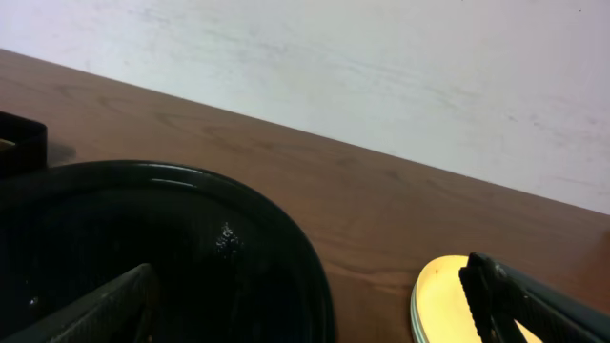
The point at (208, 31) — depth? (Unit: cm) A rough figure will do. About 55 centimeters
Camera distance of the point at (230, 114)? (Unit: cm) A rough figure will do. About 61 centimeters
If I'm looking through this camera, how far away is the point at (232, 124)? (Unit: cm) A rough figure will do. About 57 centimeters
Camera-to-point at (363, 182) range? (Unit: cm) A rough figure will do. About 49 centimeters
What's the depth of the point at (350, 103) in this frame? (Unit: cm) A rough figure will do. About 57 centimeters
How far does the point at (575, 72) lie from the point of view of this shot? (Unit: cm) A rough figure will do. About 50 centimeters
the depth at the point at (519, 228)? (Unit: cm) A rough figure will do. About 48 centimeters
